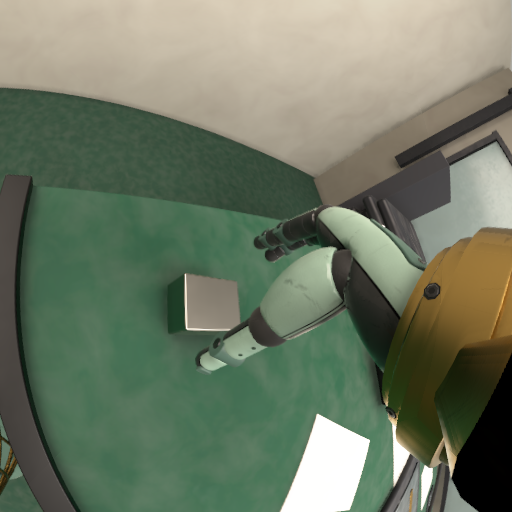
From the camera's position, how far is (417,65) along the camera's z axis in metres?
1.074

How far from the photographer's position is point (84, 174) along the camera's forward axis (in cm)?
84.5

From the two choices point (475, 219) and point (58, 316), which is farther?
point (475, 219)

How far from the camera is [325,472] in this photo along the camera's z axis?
9.61 inches

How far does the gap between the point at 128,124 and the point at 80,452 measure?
1475 millimetres

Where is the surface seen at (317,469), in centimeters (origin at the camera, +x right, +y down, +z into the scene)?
(8.9, 31.0, 23.8)

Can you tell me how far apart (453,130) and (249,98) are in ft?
5.527

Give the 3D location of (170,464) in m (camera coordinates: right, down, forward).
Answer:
(-0.076, 0.186, 0.145)

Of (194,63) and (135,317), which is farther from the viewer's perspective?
(194,63)

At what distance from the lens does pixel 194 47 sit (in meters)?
0.890

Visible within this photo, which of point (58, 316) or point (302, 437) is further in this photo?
point (302, 437)

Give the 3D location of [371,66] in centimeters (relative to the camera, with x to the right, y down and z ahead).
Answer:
(80.0, -131.2, 113.8)

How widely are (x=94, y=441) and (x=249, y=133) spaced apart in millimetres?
1916

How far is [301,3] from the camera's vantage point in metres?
0.705

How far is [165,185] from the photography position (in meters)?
1.147

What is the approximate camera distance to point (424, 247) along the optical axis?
1186 millimetres

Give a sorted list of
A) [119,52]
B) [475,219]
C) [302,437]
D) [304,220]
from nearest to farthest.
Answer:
[304,220] → [302,437] → [119,52] → [475,219]

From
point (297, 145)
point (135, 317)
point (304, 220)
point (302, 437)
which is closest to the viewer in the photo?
point (304, 220)

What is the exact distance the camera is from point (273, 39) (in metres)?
0.929

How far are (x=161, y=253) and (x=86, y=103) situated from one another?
4.666ft

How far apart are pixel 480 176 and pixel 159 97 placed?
198.9 centimetres

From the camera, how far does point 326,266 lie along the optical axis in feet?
0.249

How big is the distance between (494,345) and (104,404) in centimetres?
21.8
